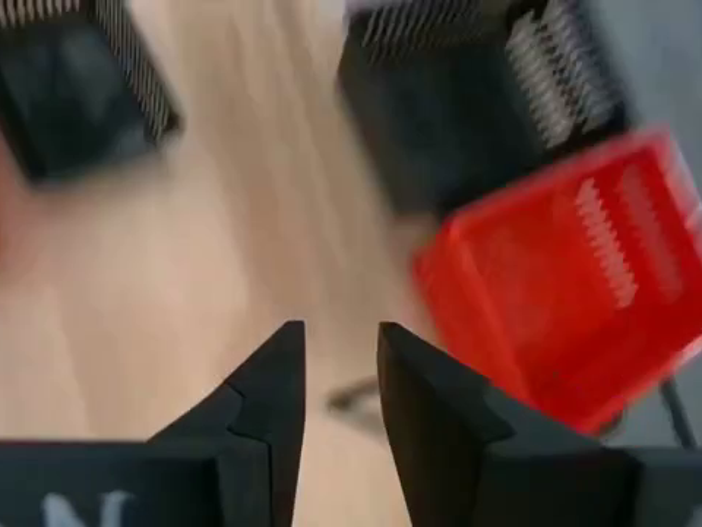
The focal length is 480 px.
To put the black basket near (63, 68) at the red basket near (579, 293), which way in the frame must it move? Answer with up or down. Down
The black basket near (63, 68) is fixed in place; which horizontal direction should the red basket near (579, 293) be shifted to reach it? Left
